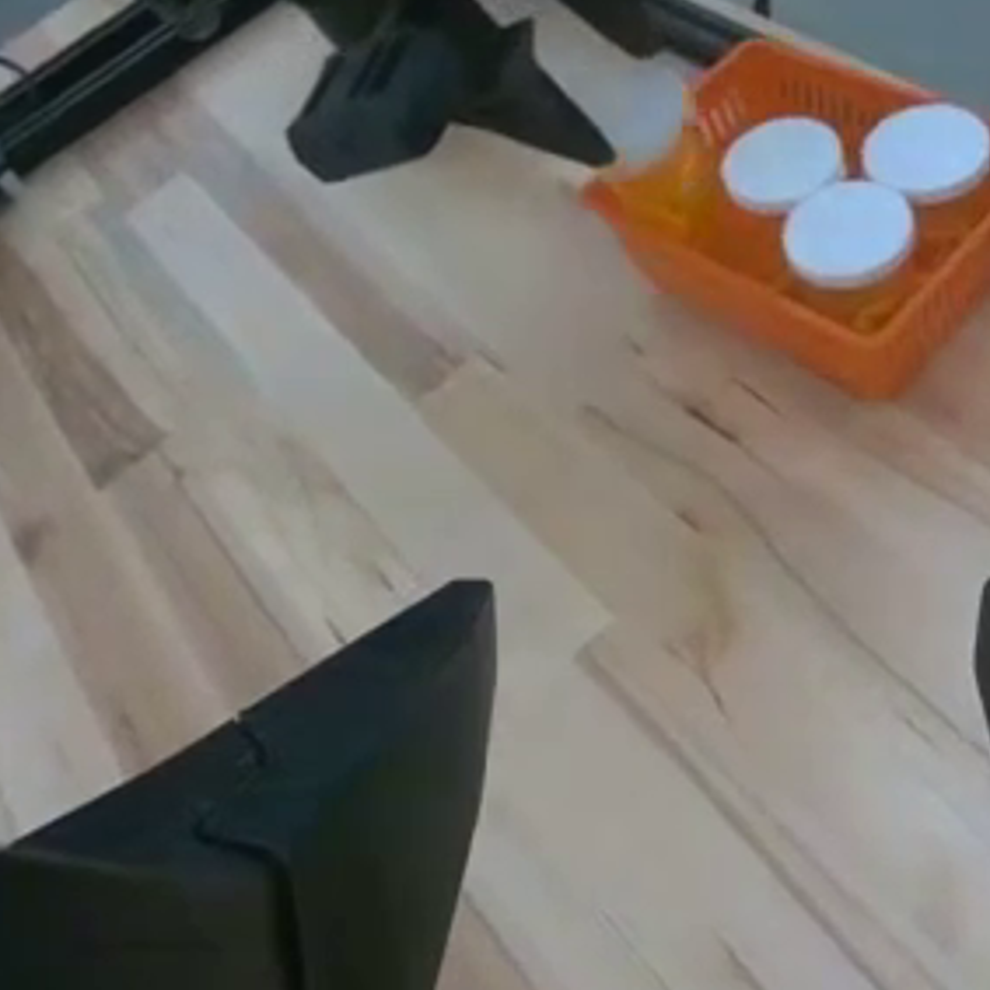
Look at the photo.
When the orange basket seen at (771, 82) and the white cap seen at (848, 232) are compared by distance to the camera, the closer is the white cap.
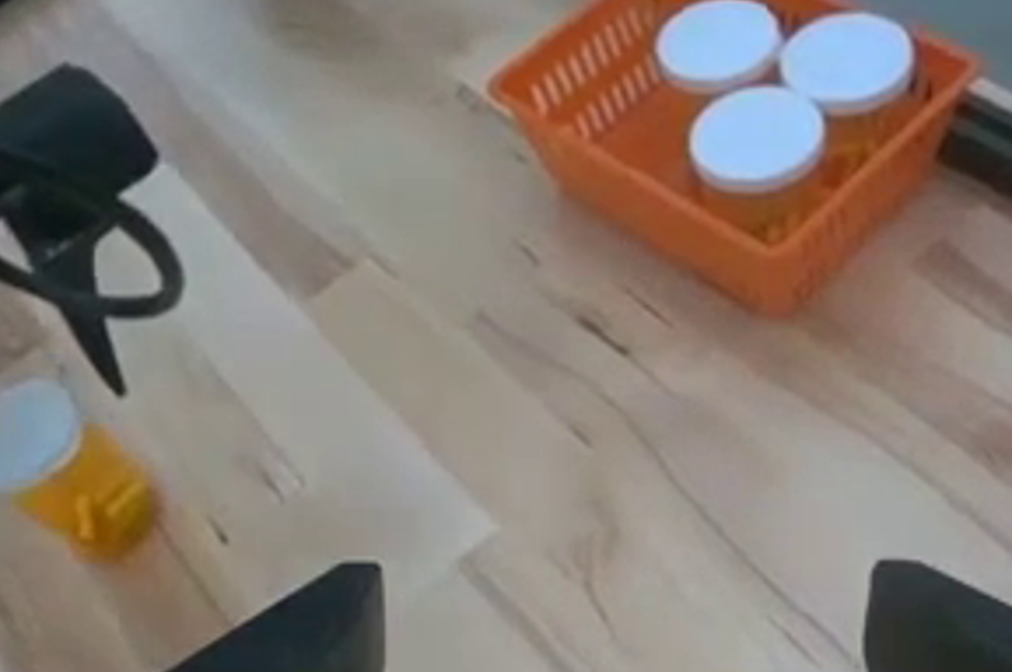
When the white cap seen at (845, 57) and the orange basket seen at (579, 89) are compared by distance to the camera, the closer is the white cap.
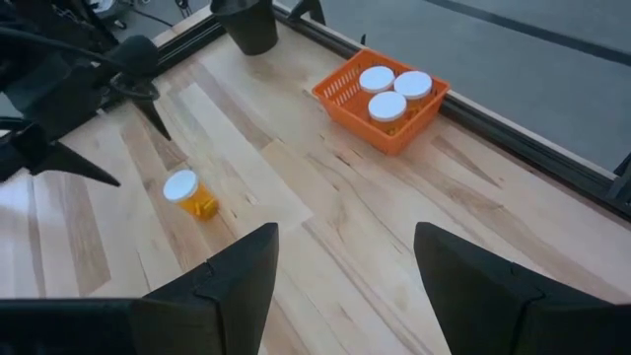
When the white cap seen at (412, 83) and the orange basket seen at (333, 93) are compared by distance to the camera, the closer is the white cap.
